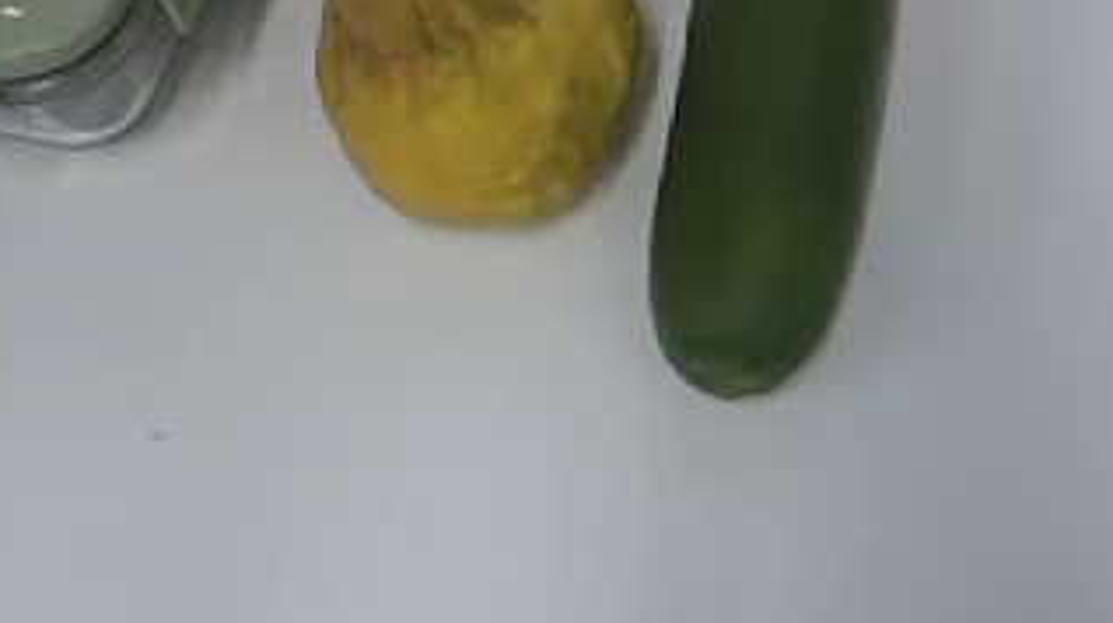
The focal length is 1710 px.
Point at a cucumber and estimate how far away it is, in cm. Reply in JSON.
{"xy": [782, 82], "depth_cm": 34.8}
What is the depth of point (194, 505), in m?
0.363
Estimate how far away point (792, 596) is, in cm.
35.4
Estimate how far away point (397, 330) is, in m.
0.376
